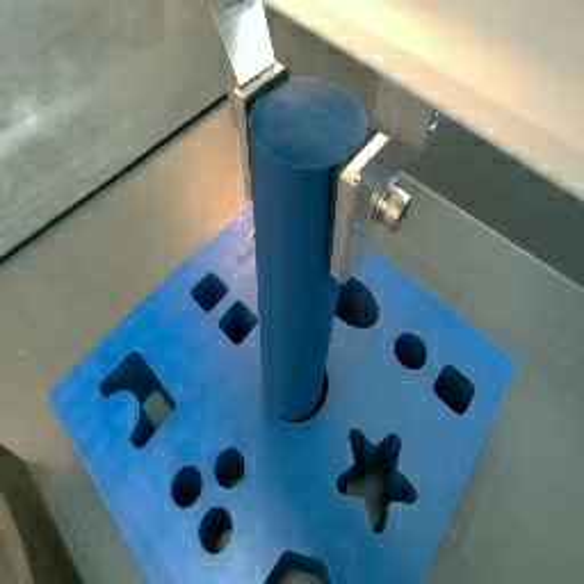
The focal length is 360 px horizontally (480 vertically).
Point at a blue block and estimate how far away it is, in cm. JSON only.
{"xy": [169, 420], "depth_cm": 23.0}
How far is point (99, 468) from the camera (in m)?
0.216
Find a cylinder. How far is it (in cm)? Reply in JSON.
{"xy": [302, 131], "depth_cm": 11.0}
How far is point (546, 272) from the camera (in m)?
0.345
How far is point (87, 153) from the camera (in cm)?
40.6
